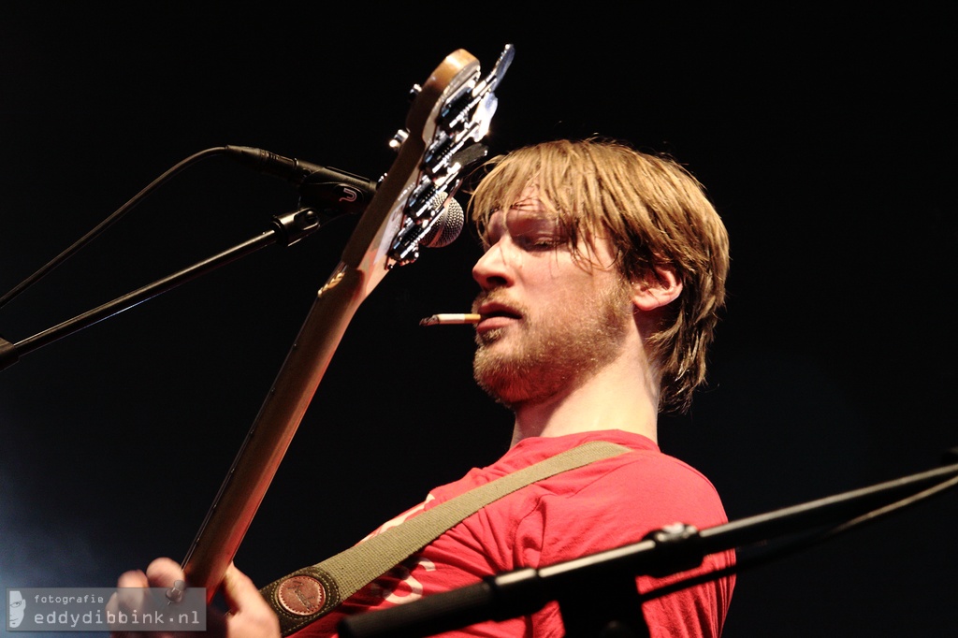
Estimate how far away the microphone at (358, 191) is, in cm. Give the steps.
Edges: (223, 152), (464, 215)
Physical size parallel to the image plane ≈ 18.5 cm
Apparent size = √((464 − 223)² + (215 − 152)²) = 249 px
Focal length ≈ 4400 px
Distance from the camera = focal length × physical size / apparent size = 4400 × 18.5 / 249 = 326.9 cm
